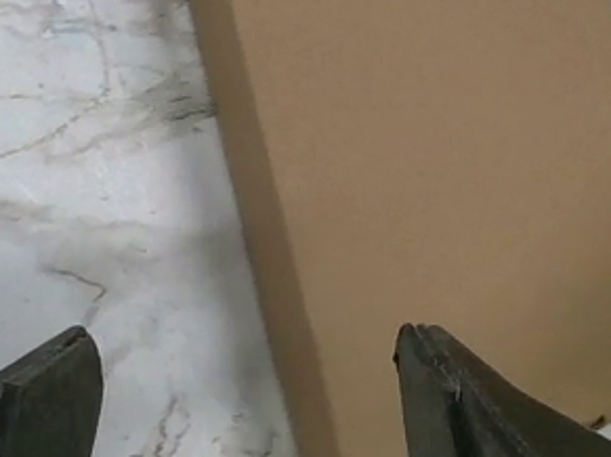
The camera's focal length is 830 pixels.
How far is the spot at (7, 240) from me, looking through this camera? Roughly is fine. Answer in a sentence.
The scene depth at the spot at (7, 240) is 20 cm.
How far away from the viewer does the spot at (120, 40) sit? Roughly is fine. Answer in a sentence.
The scene depth at the spot at (120, 40) is 22 cm.
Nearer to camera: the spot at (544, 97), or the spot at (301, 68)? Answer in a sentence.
Of the spot at (544, 97) and the spot at (301, 68), nearest the camera position is the spot at (301, 68).
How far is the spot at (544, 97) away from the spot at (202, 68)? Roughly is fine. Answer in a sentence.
The estimated distance from the spot at (202, 68) to the spot at (544, 97) is 10 cm.
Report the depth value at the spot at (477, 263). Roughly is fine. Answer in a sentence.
Looking through the camera, the spot at (477, 263) is about 23 cm away.
